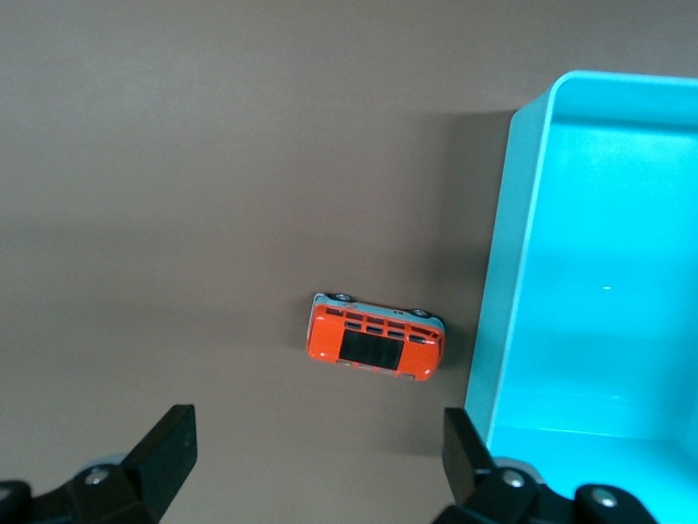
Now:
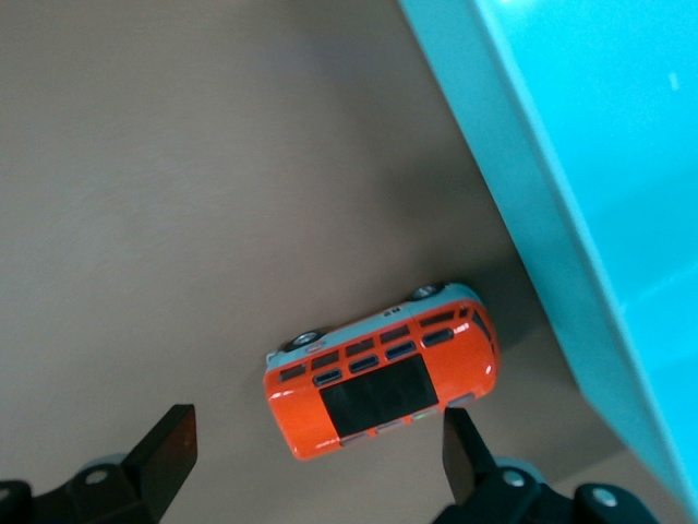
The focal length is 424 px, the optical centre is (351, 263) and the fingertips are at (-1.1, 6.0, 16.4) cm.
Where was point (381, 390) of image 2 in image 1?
[375, 347]
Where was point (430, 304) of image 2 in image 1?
[420, 320]
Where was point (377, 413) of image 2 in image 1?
[365, 357]
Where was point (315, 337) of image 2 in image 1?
[349, 300]
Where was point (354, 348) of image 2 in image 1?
[372, 319]
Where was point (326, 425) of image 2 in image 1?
[336, 347]
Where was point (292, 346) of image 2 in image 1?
[335, 297]
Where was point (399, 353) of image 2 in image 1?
[394, 335]
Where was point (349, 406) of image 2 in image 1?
[355, 345]
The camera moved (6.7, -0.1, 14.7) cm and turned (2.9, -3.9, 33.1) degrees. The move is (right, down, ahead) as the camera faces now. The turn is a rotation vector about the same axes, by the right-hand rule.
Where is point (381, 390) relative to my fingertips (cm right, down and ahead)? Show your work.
In image 1: (375, 347)
Lens distortion: small
With the camera's turn undone = (375, 347) rotated by (-2.9, 3.9, -33.1) degrees = (452, 334)
Parallax in x = 452 - 381 = 71 px
Pixels from centre = 452 - 351 = 101 px
Depth = (focal length * move right - pixels from centre * move ahead) / parallax = (424 * 6.7 - 101 * 14.7) / 71 = (2840.8 - 1484.7) / 71 = 1356.1 / 71 = 19.1 cm
Right of the camera = (x - centre x) * depth / focal length = (381 - 351) * 19.1 / 424 = 1.4 cm
Down from the camera = (y - centre y) * depth / focal length = (390 - 263) * 19.1 / 424 = 5.7 cm
From the fingertips = (right, down, depth) - fingertips = (1.4, 5.7, 19.1) - (-1.1, 6.0, 16.4) = (2.5, -0.3, 2.7) cm
Between the fingers? no
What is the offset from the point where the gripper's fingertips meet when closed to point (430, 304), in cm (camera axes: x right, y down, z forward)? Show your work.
In image 1: (420, 320)
Lens distortion: small
With the camera's turn undone = (420, 320) rotated by (-2.9, 3.9, -33.1) degrees = (475, 286)
Parallax in x = 475 - 430 = 45 px
Pixels from centre = 475 - 351 = 124 px
Depth = (focal length * move right - pixels from centre * move ahead) / parallax = (424 * 6.7 - 124 * 14.7) / 45 = (2840.8 - 1822.8) / 45 = 1018 / 45 = 22.6 cm
Right of the camera = (x - centre x) * depth / focal length = (430 - 351) * 22.6 / 424 = 4.2 cm
Down from the camera = (y - centre y) * depth / focal length = (304 - 263) * 22.6 / 424 = 2.2 cm
From the fingertips = (right, down, depth) - fingertips = (4.2, 2.2, 22.6) - (-1.1, 6.0, 16.4) = (5.3, -3.8, 6.2) cm
Between the fingers? no
